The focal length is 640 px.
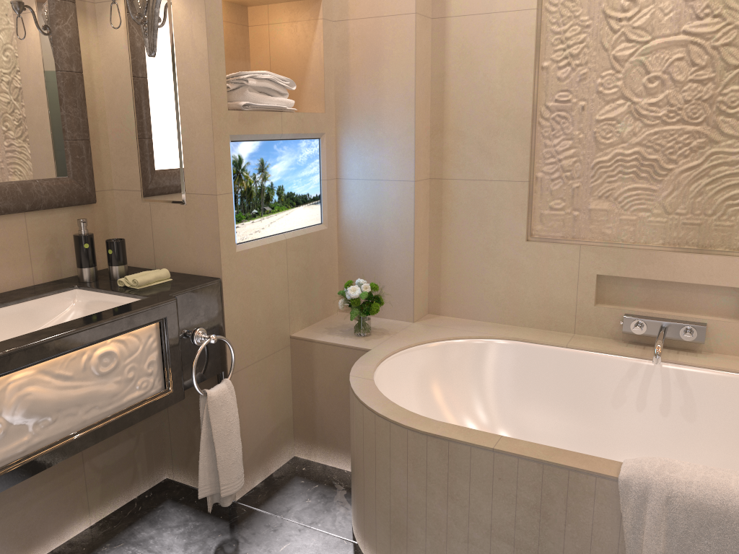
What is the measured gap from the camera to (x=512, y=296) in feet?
8.72

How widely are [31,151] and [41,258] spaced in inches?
13.7

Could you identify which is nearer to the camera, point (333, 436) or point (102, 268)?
point (102, 268)

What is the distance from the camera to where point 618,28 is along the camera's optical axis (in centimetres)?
229

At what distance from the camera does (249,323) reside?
2340 millimetres

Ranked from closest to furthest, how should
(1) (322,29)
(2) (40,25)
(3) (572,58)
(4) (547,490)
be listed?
(4) (547,490) < (2) (40,25) < (3) (572,58) < (1) (322,29)

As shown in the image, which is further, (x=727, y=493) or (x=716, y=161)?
(x=716, y=161)

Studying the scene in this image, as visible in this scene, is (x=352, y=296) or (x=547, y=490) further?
(x=352, y=296)

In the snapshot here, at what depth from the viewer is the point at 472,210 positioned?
266 cm

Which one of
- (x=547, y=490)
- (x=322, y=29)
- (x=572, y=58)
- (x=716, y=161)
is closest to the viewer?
(x=547, y=490)

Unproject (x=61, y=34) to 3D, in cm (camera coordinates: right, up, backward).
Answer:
(-99, 78, -207)

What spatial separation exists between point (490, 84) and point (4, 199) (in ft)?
5.80

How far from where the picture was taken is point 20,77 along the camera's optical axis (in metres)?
1.98

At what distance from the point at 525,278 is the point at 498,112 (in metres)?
0.68

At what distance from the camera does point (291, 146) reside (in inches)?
98.2

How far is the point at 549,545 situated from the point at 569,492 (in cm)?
17

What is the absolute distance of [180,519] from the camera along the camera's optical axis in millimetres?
2268

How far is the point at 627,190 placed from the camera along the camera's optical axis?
2387mm

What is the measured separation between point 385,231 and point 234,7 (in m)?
1.12

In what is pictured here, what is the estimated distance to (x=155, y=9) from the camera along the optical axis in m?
2.07

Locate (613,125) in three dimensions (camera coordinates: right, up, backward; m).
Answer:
(0.90, 0.56, -2.36)

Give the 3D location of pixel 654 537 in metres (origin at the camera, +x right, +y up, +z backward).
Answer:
(0.64, -0.58, -1.43)

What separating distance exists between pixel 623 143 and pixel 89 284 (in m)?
1.95
